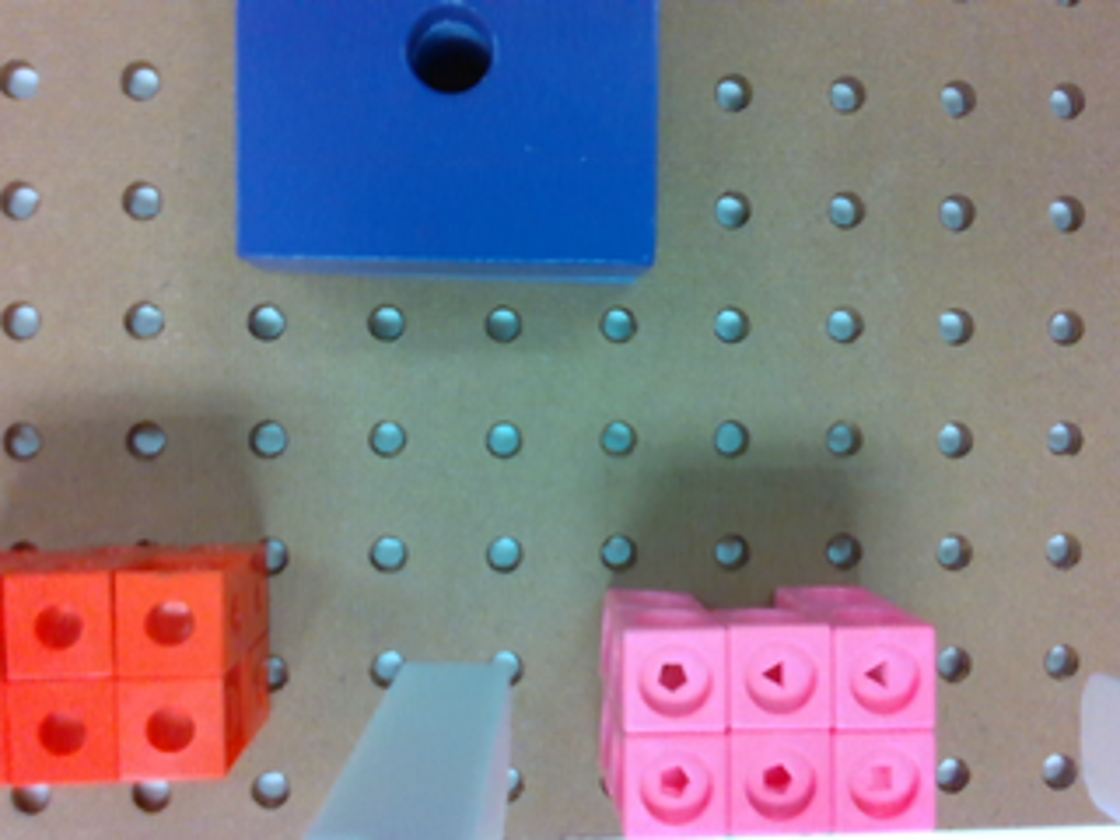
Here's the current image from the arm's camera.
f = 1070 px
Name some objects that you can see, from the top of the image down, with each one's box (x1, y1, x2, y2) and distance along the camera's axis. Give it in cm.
blue block with hole: [238, 0, 658, 284], 20.4 cm
red cube block: [116, 546, 270, 679], 19.7 cm
red cube block: [4, 567, 116, 679], 19.7 cm
pink cube block: [774, 584, 892, 620], 23.0 cm
pink cube block: [598, 588, 704, 676], 22.8 cm
pink cube block: [606, 606, 728, 732], 20.6 cm
pink cube block: [830, 606, 938, 732], 20.4 cm
pink cube block: [718, 609, 833, 728], 20.3 cm
red cube block: [238, 637, 270, 742], 22.0 cm
red cube block: [119, 665, 248, 780], 19.7 cm
red cube block: [7, 679, 119, 784], 19.6 cm
pink cube block: [598, 704, 620, 798], 22.6 cm
pink cube block: [833, 732, 938, 833], 20.8 cm
pink cube block: [728, 732, 833, 836], 20.8 cm
pink cube block: [612, 732, 728, 836], 20.9 cm

